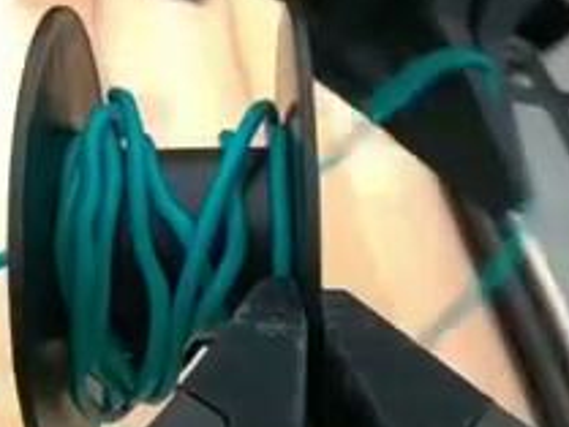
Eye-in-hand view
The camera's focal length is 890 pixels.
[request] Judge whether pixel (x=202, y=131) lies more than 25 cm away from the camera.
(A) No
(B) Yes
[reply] (B) Yes
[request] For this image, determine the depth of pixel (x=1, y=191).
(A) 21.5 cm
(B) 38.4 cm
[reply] (B) 38.4 cm
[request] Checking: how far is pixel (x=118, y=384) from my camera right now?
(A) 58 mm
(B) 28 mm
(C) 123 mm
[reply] (C) 123 mm
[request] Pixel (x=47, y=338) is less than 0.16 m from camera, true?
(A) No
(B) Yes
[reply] (B) Yes
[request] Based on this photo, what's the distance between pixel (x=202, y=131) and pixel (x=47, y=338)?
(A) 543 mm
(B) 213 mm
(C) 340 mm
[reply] (C) 340 mm
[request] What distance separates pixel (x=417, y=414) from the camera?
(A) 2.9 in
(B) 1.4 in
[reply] (A) 2.9 in
